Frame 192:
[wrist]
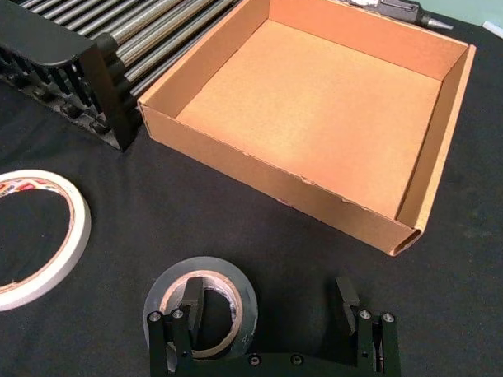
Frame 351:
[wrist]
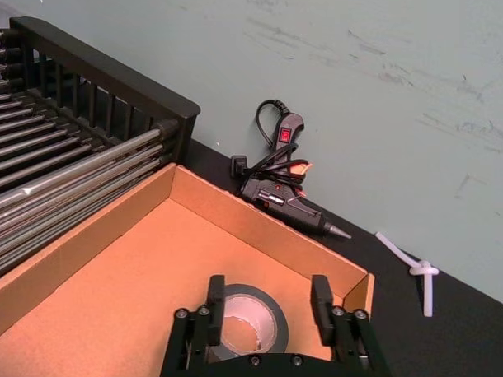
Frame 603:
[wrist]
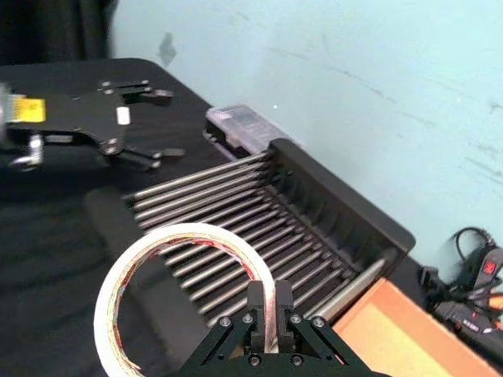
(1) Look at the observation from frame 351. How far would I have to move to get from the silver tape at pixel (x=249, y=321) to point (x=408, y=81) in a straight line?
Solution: approximately 24.7 centimetres
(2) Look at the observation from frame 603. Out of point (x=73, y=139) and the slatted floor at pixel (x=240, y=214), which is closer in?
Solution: point (x=73, y=139)
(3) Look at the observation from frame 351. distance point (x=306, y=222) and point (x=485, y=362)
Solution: approximately 19.8 centimetres
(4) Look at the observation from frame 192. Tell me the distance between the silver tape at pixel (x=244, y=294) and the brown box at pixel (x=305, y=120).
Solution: approximately 15.6 centimetres
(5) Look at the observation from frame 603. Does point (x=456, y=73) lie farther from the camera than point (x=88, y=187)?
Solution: no
